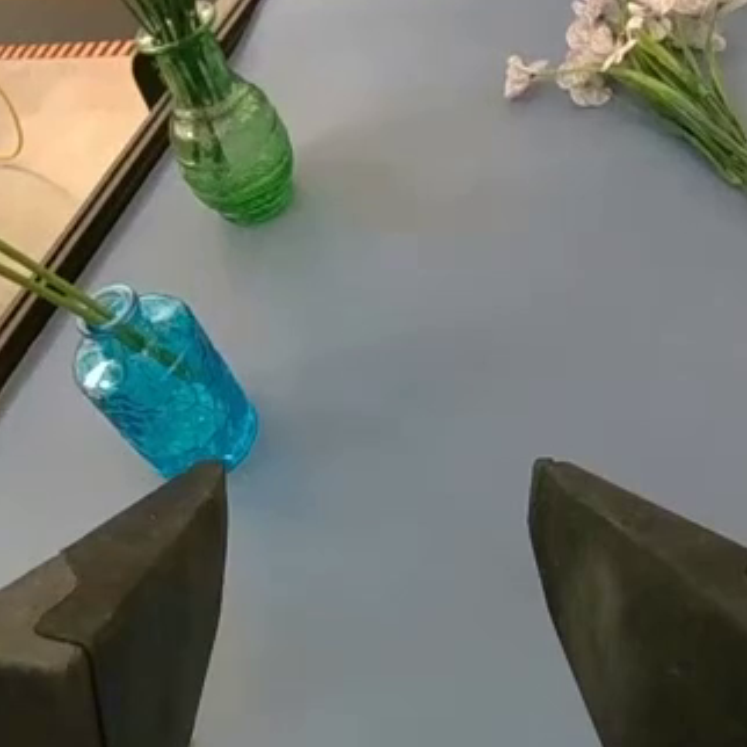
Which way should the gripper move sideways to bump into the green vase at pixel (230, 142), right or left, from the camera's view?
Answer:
Left.
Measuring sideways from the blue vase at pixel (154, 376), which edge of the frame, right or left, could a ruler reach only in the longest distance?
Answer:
Right.
